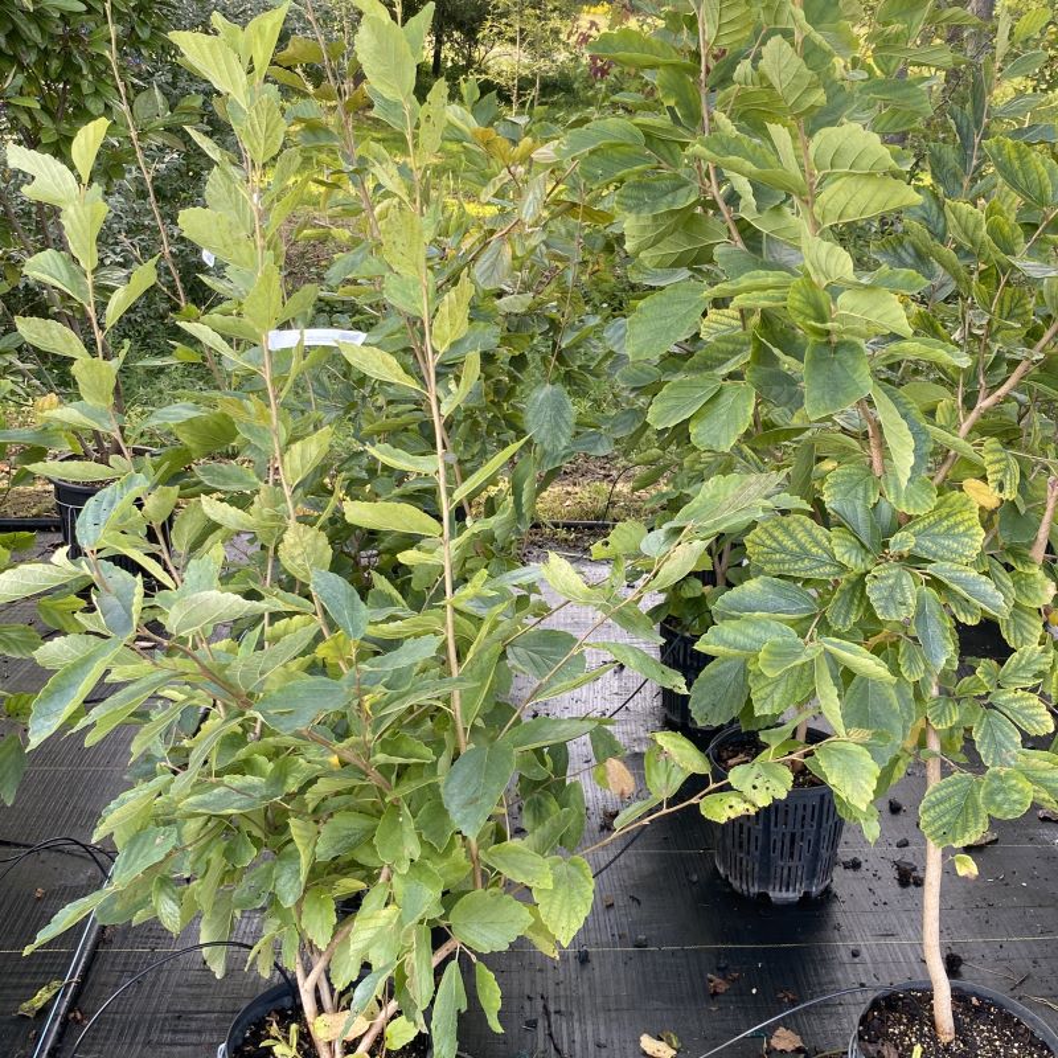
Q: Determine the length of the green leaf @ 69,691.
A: The span of the green leaf @ 69,691 along its longest direction is 0.13 m.
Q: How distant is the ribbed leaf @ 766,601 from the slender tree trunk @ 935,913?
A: The real-world distance between the slender tree trunk @ 935,913 and the ribbed leaf @ 766,601 is approximately 0.66 m.
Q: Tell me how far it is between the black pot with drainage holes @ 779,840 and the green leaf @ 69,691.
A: The segment joining the black pot with drainage holes @ 779,840 and the green leaf @ 69,691 has a length of 1.58 m.
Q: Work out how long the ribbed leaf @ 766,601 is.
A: The true length of the ribbed leaf @ 766,601, not its pixel size, is 0.12 m.
